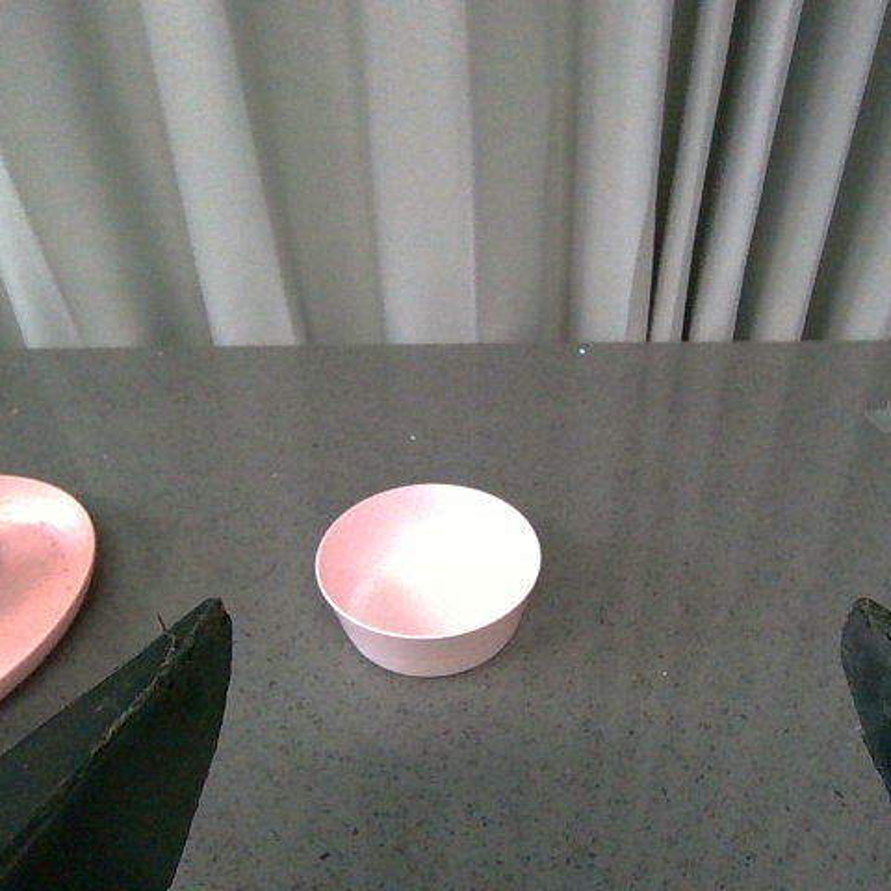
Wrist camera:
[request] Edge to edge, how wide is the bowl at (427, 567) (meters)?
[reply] approx. 0.118 m
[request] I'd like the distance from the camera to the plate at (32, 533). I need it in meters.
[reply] approx. 0.479 m
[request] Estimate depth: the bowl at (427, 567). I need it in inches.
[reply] approx. 18.1 in
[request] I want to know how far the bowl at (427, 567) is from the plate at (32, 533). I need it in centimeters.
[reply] approx. 26.1 cm
